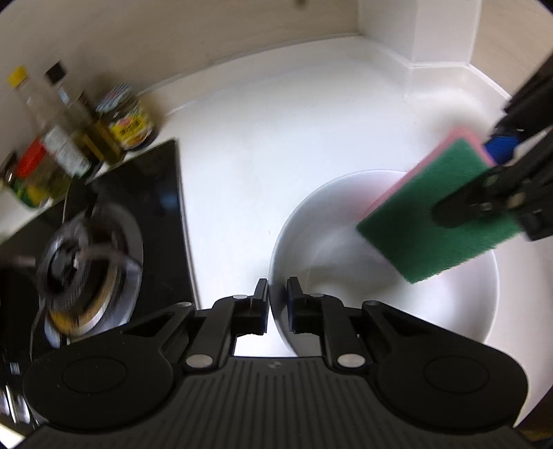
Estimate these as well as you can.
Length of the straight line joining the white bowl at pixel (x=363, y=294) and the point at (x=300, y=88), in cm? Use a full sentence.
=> A straight line from the white bowl at pixel (x=363, y=294) to the point at (x=300, y=88) would be 33 cm long.
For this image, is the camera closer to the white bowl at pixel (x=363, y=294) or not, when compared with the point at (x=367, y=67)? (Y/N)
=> Y
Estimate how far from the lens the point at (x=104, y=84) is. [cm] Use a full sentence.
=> The z-distance from the camera to the point at (x=104, y=84) is 31 cm.
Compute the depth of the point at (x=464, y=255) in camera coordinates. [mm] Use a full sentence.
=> The point at (x=464, y=255) is at a depth of 132 mm.
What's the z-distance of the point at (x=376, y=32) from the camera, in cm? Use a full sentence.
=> Relative to the camera, the point at (x=376, y=32) sits at a depth of 32 cm.
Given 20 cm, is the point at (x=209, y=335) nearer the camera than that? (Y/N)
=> Y
